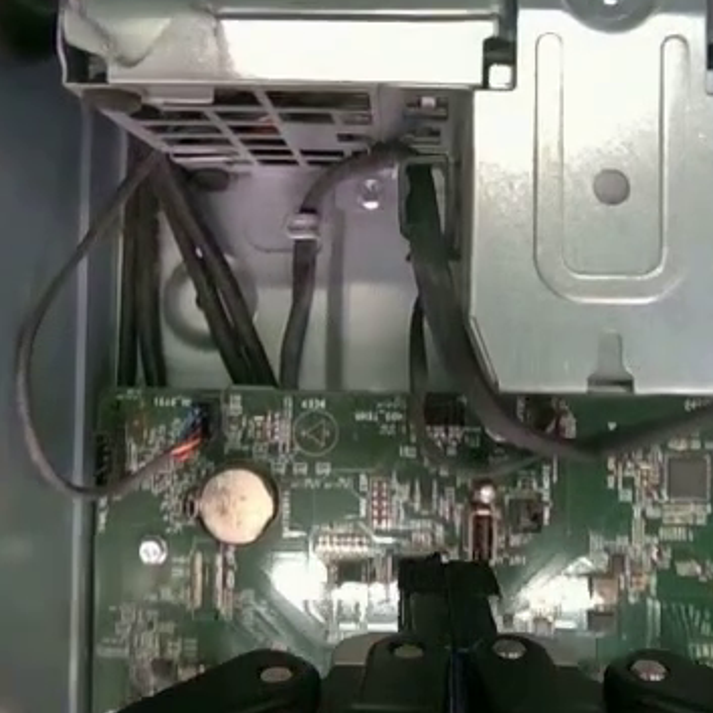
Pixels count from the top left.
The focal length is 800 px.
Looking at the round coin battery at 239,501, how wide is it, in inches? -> approx. 0.8 inches
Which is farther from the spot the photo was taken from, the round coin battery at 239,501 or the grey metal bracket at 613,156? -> the round coin battery
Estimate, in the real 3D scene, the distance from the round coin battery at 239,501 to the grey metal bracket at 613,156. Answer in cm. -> approx. 13.6 centimeters
